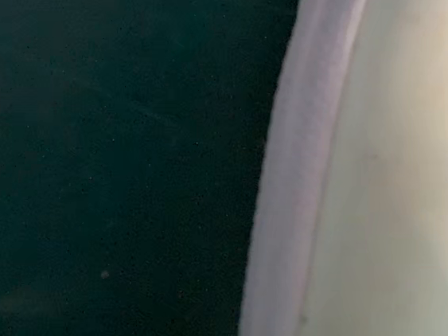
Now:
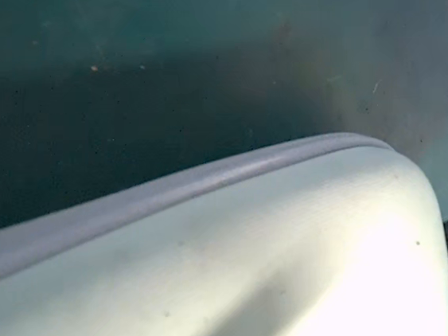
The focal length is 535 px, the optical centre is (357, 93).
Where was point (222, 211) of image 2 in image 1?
moved
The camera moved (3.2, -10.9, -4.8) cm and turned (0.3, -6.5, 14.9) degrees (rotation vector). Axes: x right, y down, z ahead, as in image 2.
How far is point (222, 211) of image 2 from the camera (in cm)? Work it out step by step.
Match in image 1: it moved, so can't triangulate
Depth ~ 10.7 cm
